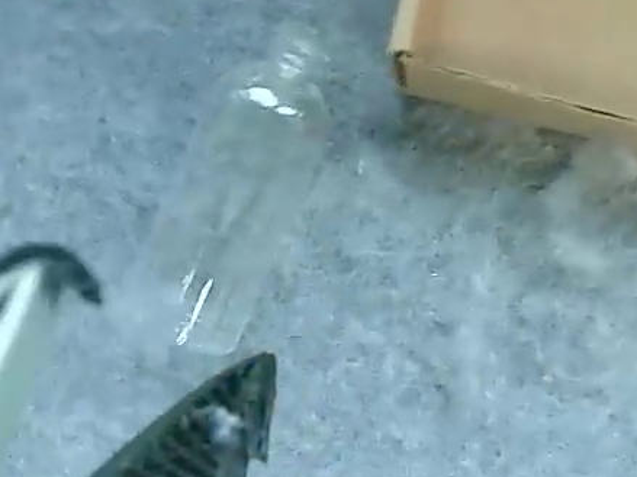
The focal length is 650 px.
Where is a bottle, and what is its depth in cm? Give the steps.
Location: (235, 200)
Edge pixels: (180, 166), (296, 219)
Span in pixels = sqrt((296 - 180)^2 + (219 - 166)^2) = 128 px
True span ≈ 4.8 cm
Distance from the camera = focal length * true span / span in pixels = 650 * 4.8 / 128 = 24.4 cm
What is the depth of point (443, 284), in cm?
22.6
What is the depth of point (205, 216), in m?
0.241
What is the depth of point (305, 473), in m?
0.233
